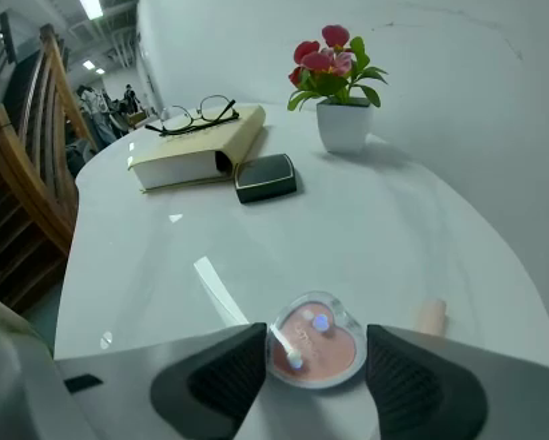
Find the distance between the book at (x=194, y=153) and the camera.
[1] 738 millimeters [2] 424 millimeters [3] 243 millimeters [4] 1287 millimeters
[3] 243 millimeters
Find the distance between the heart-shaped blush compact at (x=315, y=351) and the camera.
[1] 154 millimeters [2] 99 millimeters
[2] 99 millimeters
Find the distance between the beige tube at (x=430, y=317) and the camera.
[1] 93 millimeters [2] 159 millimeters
[1] 93 millimeters
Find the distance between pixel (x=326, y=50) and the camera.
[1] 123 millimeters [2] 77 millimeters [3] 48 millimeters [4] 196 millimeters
[4] 196 millimeters
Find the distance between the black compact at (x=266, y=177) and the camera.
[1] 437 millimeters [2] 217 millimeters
[2] 217 millimeters
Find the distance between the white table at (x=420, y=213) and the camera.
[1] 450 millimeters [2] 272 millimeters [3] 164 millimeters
[3] 164 millimeters
